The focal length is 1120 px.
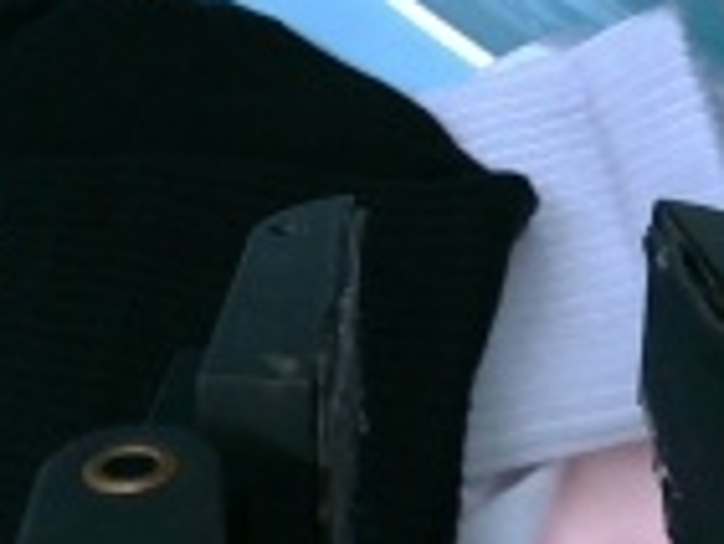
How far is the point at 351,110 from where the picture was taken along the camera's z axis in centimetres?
19.9

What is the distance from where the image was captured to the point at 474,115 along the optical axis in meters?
0.201

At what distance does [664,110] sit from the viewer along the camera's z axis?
186 mm

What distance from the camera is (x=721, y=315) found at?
0.279 ft

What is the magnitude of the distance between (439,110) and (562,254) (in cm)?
3.7

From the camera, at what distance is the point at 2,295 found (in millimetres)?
191

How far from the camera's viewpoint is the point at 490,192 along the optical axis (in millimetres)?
177

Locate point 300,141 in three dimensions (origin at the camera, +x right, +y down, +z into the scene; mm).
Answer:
(-11, -23, 195)

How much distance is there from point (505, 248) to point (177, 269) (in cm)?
5.3

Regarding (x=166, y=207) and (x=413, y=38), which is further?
(x=413, y=38)

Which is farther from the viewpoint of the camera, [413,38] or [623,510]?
[413,38]

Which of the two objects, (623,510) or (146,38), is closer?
(623,510)

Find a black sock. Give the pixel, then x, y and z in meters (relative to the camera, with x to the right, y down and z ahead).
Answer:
(89, 197), at (-0.047, -0.013, 0.195)

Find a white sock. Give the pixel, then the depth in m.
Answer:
(587, 223), 0.188 m

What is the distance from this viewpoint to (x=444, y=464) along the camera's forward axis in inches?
6.47

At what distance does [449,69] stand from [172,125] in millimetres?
62

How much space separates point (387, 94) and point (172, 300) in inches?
2.15

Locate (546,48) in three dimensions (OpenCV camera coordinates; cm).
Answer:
(3.5, -4.2, 20.8)

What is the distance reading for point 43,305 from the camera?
0.613ft
